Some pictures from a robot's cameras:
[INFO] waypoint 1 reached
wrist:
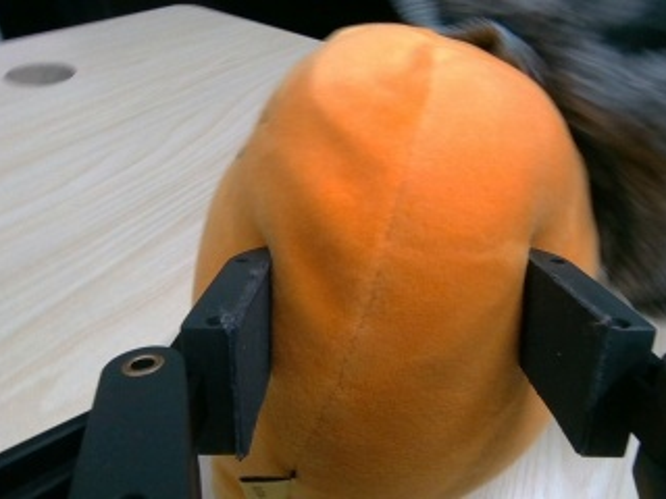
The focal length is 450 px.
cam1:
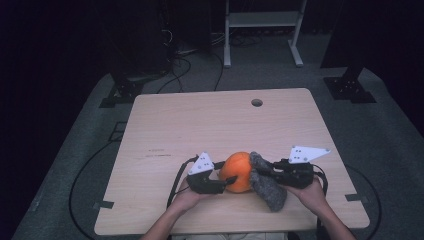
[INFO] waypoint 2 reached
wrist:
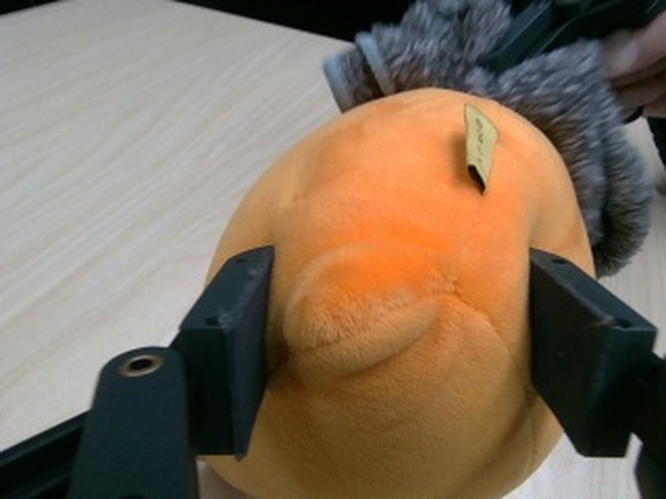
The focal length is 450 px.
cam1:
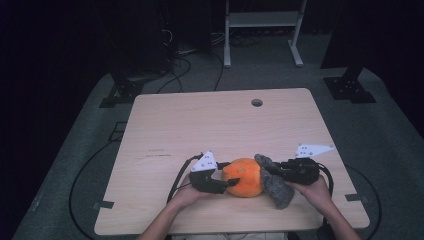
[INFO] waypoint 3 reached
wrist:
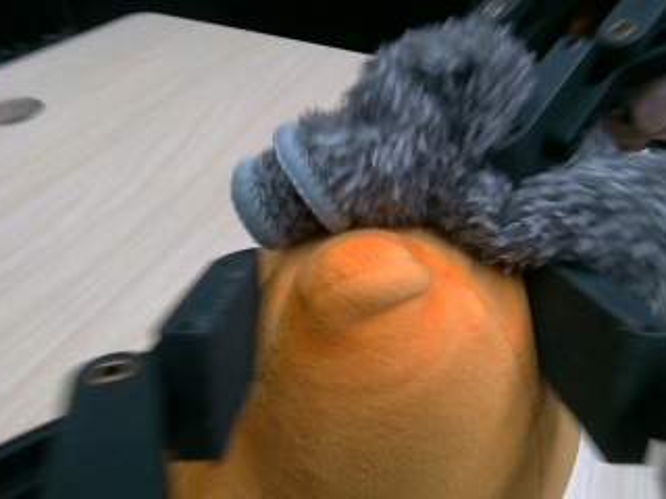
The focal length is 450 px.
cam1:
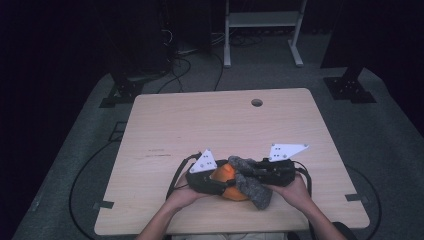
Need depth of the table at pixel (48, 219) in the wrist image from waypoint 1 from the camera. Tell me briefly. Estimated at 10 inches.
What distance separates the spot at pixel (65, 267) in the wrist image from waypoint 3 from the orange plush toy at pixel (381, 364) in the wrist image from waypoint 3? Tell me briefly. That's roughly 10 inches.
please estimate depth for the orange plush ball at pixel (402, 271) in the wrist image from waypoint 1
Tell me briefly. Somewhere near 3 inches.
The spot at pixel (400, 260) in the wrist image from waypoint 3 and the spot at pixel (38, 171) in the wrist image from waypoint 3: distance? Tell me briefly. Looks like 14 inches.
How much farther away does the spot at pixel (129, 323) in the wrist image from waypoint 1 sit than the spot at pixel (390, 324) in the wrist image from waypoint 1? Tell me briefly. by 5 inches
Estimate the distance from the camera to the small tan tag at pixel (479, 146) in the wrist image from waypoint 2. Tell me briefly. 4 inches or so.
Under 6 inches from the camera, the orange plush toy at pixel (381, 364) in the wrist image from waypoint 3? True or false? true
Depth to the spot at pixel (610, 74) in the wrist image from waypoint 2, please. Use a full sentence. The camera is 7 inches from the spot at pixel (610, 74) in the wrist image from waypoint 2.
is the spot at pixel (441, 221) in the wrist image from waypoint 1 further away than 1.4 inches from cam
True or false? true
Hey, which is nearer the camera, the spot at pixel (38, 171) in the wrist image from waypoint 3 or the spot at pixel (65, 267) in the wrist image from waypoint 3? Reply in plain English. The spot at pixel (65, 267) in the wrist image from waypoint 3, I think.
